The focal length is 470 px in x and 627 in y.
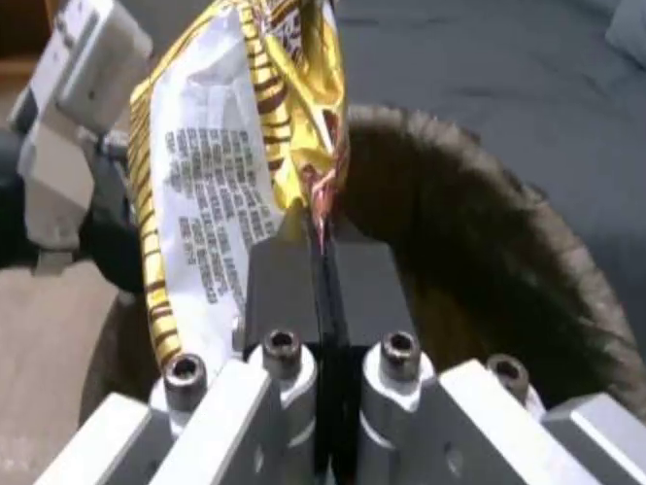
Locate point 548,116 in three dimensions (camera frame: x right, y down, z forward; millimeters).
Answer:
(333, -142, 742)

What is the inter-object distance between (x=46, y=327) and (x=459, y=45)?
885mm

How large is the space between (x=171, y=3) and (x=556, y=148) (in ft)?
5.00

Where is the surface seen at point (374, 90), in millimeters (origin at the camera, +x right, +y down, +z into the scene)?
(84, -191, 805)

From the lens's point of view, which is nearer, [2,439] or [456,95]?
[2,439]

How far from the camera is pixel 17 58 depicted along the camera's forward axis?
169.0cm

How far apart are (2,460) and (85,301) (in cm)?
27.1

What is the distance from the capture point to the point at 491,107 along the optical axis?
758mm

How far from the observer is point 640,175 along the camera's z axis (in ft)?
2.03

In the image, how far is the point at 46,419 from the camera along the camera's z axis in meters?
0.66

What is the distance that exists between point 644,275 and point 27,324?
901mm

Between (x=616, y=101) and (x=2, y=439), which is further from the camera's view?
(x=616, y=101)

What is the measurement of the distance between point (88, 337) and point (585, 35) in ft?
3.51

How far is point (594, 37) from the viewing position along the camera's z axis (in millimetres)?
1023

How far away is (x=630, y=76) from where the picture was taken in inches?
34.01

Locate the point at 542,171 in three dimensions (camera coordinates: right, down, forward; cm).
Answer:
(27.2, -6.7, 62.2)

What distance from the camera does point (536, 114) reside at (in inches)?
29.44

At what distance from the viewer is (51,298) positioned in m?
0.83

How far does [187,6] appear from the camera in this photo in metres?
1.76

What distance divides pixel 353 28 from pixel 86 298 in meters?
0.70

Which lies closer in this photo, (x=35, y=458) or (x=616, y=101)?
(x=35, y=458)
